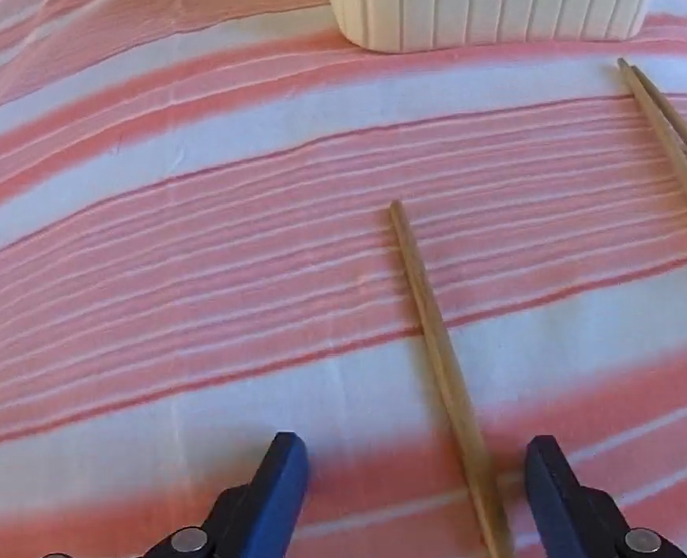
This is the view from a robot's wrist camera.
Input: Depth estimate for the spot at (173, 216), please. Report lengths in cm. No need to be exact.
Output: 16 centimeters
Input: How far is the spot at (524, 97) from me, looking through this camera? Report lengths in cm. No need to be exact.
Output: 18 centimeters
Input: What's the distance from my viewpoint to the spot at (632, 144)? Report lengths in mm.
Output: 161 millimeters
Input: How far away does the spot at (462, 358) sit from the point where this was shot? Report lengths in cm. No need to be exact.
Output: 13 centimeters
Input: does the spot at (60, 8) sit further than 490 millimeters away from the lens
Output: nope
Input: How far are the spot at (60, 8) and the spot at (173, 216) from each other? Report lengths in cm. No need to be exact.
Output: 27 centimeters
